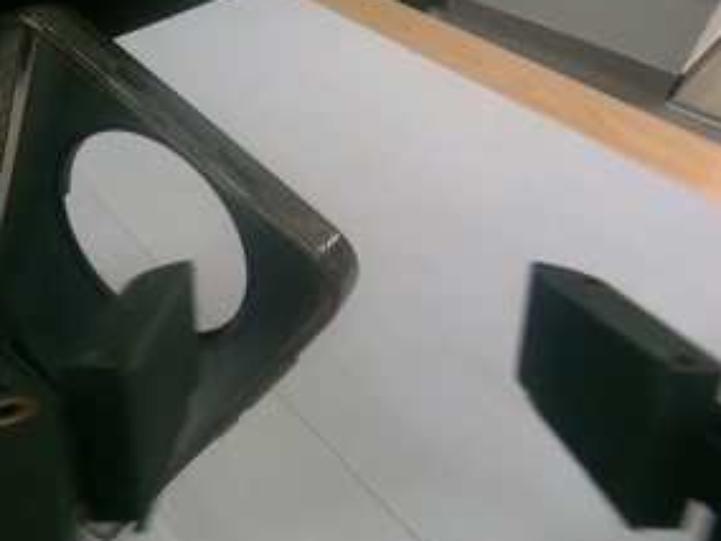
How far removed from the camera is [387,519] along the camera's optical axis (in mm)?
236

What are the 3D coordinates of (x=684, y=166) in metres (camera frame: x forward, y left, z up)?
(0.442, -0.244, 0.079)

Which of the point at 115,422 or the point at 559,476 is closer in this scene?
the point at 115,422

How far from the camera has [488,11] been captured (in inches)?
74.03

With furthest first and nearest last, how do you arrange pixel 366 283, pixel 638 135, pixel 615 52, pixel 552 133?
pixel 615 52 > pixel 638 135 > pixel 552 133 > pixel 366 283

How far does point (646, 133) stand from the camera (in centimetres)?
47.0

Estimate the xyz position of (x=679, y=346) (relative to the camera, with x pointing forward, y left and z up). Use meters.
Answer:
(0.074, -0.041, -0.010)

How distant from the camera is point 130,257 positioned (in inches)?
12.61

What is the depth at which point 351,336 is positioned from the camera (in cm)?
29.5

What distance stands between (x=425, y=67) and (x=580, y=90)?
0.143 meters

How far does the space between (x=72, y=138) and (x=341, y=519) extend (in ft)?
0.614

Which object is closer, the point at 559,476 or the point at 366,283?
the point at 559,476

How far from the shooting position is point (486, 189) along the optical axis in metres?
0.379

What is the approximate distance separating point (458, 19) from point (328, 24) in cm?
160.5

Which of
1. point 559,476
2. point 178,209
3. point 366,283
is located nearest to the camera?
point 559,476

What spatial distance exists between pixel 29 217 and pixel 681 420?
144mm

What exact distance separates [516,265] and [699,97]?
5.589 feet

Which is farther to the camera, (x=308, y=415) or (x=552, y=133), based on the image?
(x=552, y=133)

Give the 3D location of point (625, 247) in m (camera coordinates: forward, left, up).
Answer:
(0.351, -0.160, 0.014)

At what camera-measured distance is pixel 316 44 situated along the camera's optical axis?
0.491 m

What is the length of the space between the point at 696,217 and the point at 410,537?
280 millimetres

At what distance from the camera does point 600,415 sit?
0.082m

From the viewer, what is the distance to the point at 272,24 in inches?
20.13
